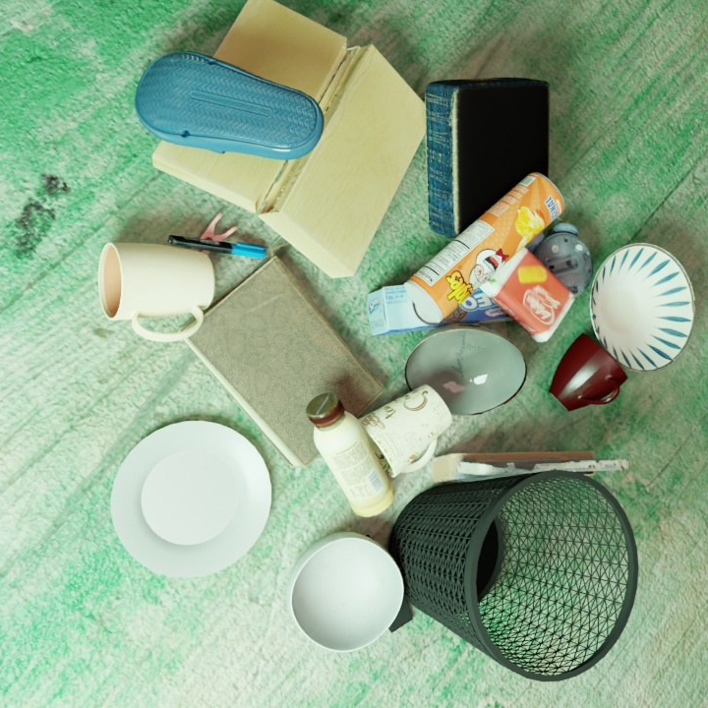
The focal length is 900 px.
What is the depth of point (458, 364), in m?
1.098
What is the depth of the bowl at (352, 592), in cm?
105.9
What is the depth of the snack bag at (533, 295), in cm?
113.7
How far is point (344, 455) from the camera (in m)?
1.017
